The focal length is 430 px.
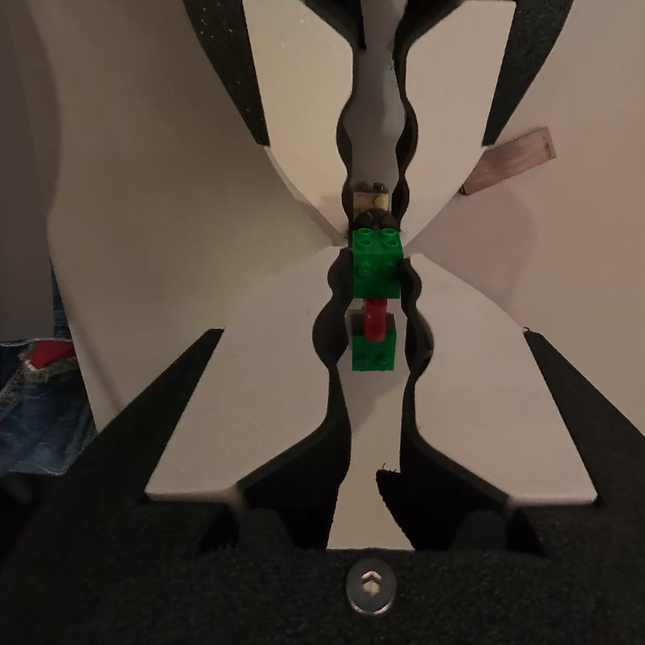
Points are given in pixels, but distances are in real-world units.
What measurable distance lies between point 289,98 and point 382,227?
0.051 m

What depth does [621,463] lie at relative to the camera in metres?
0.064

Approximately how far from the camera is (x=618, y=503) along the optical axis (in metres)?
0.059

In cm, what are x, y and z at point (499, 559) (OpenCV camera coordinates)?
(2.2, 2.8, 5.2)

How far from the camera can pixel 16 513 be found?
1.802 ft

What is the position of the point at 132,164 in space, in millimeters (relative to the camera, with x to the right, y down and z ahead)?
(-94, -82, 225)

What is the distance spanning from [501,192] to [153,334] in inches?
8.10

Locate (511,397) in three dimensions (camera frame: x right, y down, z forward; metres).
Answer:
(0.035, 0.013, 0.076)

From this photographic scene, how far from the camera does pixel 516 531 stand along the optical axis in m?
0.062

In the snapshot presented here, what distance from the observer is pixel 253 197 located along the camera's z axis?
22.4 cm

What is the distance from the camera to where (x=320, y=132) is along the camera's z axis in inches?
4.88

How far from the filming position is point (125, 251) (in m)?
0.241

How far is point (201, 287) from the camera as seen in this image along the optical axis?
243 mm

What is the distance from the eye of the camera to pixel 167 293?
24.6 cm

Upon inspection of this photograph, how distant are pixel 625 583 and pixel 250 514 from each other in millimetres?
49
